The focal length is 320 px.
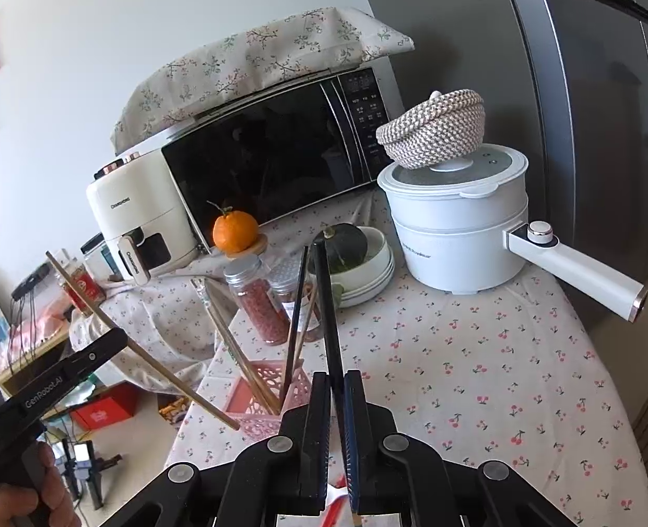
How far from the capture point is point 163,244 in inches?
26.74

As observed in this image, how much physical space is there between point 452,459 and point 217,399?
1.134ft

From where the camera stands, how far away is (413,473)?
0.061 m

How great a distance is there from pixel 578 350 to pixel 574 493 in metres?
0.187

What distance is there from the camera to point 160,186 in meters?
0.655

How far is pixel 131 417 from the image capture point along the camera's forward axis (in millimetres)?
898

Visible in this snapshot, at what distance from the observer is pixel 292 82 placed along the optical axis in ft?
1.801

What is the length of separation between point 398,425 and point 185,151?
581mm

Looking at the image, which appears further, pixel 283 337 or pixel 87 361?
pixel 283 337

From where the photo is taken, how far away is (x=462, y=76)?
55.3 centimetres

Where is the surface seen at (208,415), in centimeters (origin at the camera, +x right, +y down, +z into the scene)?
(-17.6, 22.1, 42.1)

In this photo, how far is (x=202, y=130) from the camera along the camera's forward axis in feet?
1.795

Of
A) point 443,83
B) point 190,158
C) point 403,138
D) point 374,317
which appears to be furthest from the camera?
point 443,83

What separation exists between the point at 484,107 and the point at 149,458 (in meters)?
1.245

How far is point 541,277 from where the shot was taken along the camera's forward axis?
423mm

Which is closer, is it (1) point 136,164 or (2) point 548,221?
(2) point 548,221

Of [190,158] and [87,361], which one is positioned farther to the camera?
[190,158]

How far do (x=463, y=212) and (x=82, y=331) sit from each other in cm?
89.9

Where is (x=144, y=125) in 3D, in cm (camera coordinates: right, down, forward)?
(-32.2, -25.6, 47.9)

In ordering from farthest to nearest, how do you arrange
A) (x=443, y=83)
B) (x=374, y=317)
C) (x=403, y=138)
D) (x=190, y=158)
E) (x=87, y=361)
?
(x=443, y=83) → (x=190, y=158) → (x=374, y=317) → (x=403, y=138) → (x=87, y=361)

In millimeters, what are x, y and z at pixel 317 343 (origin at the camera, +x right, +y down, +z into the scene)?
(-11, 123, 484)

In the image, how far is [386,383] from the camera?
0.379 meters

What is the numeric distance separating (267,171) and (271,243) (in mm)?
166
